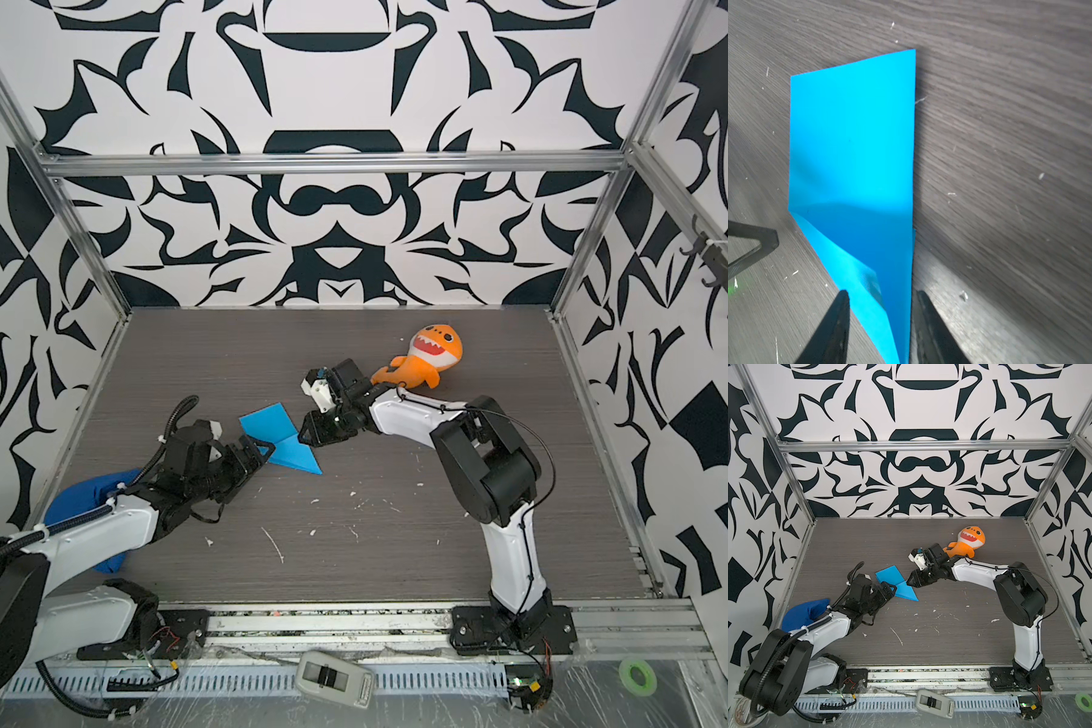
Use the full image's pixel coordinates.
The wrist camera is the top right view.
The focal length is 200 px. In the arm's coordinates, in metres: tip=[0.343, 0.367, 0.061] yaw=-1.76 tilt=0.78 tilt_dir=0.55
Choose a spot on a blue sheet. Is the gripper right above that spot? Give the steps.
Blue sheet: at (852, 142)
Going straight down, the gripper lands at: (917, 273)
Error right in the image ~ -0.044 m
Error up in the image ~ 0.083 m
Image right, in the arm's axes = (cos(yaw), sin(yaw)) = (cos(-1.76), sin(-1.76)) = (-0.188, -0.982)
Image up, in the arm's axes = (-sin(yaw), cos(yaw)) = (0.982, -0.188)
Move = error right * image right + error up * image up = -0.044 * (-0.188, -0.982) + 0.083 * (0.982, -0.188) = (0.090, 0.028) m
Goal = tip + move = (0.343, 0.367) + (0.090, 0.028) = (0.433, 0.395) m
Length of the move = sqrt(0.090**2 + 0.028**2) = 0.094 m
Lined up (within 0.02 m)? 0.094 >= 0.02, so no
